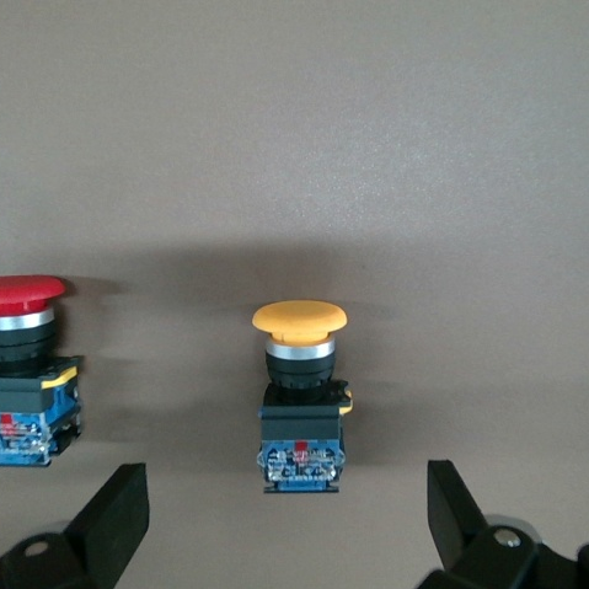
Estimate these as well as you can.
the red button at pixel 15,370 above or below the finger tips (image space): above
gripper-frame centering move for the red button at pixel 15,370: 11.6 centimeters left, 2.5 centimeters up
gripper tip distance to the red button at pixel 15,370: 12.5 centimeters
